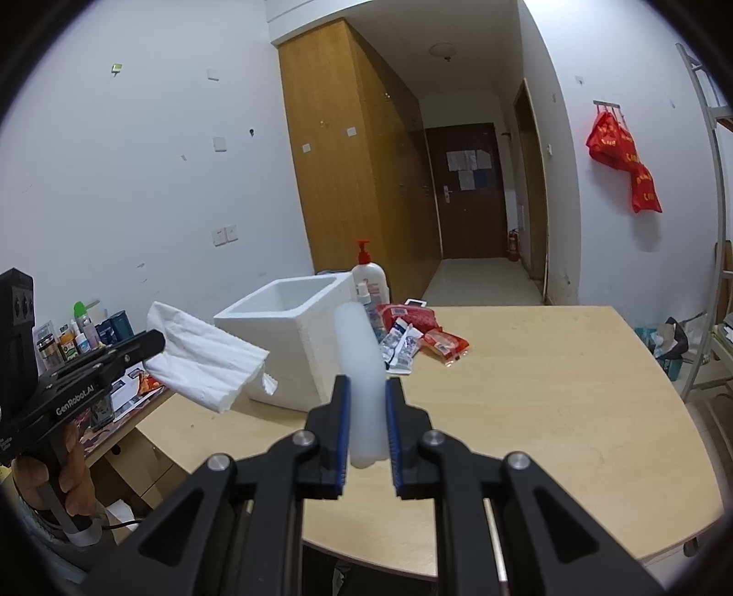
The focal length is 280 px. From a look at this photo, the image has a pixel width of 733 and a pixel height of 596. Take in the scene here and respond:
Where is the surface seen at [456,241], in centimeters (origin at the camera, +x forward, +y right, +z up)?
(402.8, 135.3, 106.4)

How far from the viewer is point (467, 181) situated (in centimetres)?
359.5

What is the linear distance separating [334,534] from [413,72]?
12.284 ft

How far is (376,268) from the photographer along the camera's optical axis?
594 mm

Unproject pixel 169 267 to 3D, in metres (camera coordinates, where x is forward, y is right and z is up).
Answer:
(1.026, -0.893, 0.202)

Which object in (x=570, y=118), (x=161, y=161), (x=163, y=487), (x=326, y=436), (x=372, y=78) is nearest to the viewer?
(x=326, y=436)

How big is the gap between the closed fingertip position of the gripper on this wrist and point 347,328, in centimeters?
4.0

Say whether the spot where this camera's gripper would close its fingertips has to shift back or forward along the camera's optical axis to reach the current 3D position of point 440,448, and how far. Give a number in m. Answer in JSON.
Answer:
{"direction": "back", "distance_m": 0.056}

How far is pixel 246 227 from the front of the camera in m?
1.47

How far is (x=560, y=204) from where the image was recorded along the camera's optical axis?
4.999 ft

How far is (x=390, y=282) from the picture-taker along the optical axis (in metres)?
1.96

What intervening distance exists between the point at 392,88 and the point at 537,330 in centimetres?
279.0

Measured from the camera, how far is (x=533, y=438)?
272mm

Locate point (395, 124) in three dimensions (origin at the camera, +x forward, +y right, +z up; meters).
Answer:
(2.141, 0.253, 1.714)

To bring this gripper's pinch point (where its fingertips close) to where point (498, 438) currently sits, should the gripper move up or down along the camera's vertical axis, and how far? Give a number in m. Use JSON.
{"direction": "down", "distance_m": 0.117}

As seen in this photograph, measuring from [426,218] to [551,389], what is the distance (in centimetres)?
316.3

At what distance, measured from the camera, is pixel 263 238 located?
5.248ft

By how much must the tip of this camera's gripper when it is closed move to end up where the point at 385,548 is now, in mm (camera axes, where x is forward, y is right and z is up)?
(61, 16, -181)

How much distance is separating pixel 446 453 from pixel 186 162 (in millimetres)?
1538

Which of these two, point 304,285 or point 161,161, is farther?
point 161,161

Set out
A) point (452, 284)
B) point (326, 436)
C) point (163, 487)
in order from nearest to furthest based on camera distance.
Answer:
point (326, 436) → point (163, 487) → point (452, 284)

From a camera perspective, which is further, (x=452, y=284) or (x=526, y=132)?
(x=452, y=284)

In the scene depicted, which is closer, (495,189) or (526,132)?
(526,132)

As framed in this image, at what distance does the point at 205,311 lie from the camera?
122.7cm

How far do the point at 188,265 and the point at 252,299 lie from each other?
0.95 meters

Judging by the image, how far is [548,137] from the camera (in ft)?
4.66

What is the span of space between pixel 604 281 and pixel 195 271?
89.78 inches
